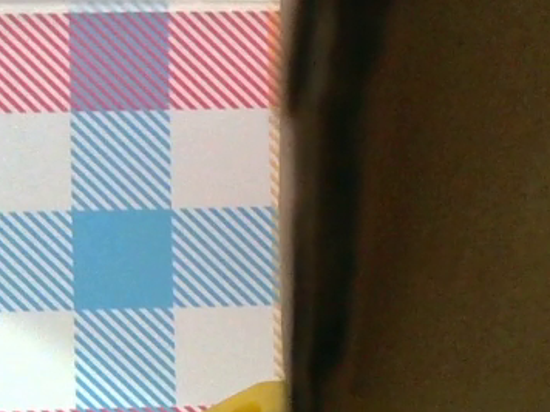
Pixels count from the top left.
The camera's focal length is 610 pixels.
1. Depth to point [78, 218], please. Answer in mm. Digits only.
537
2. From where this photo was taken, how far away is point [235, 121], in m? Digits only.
0.538
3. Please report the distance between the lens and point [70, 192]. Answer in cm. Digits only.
53.7
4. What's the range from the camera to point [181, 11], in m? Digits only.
0.536
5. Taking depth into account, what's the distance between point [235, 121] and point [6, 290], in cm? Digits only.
24.9
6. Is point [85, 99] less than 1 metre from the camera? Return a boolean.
true
